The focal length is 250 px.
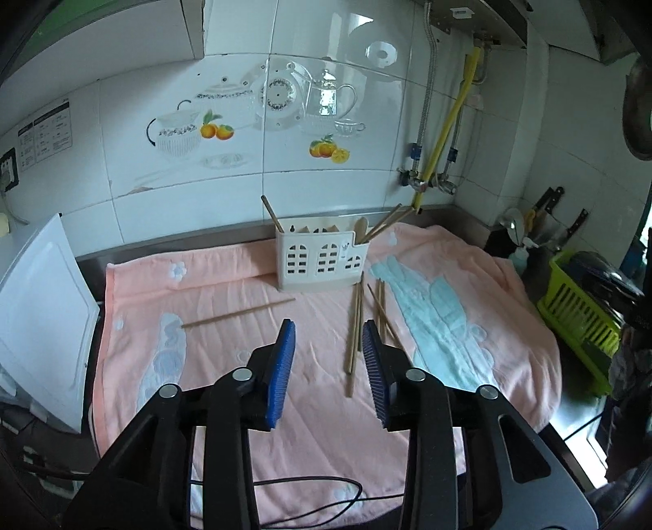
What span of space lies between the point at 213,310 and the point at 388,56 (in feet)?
2.211

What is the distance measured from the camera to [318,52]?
36.6 cm

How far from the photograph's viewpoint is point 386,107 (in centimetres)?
49.9

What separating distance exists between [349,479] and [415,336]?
0.299 m

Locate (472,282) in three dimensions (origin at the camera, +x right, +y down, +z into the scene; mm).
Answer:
(393, 50, 605)

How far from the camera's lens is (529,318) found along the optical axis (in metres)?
0.464

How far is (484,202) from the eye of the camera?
683mm

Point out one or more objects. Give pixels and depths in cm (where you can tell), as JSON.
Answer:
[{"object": "white appliance", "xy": [37, 326]}, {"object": "white utensil holder", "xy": [322, 261], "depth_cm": 50.4}, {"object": "green basket", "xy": [579, 310]}, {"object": "wooden spoon", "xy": [361, 226], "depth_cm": 54.2}, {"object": "yellow hose", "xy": [447, 127], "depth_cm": 52.7}, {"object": "pink towel", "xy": [317, 340], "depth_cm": 43.4}]

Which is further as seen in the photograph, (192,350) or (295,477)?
(192,350)

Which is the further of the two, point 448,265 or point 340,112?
point 448,265

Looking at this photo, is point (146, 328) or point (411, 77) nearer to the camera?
point (146, 328)

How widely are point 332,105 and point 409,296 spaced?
457 millimetres

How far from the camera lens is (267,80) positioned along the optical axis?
1.209 ft

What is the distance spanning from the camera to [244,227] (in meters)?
0.513

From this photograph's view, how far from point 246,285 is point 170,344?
0.696 feet

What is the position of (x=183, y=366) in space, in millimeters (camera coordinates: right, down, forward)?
(-241, 172, 344)

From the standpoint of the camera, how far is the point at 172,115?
32.7cm

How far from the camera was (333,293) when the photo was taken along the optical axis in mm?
542
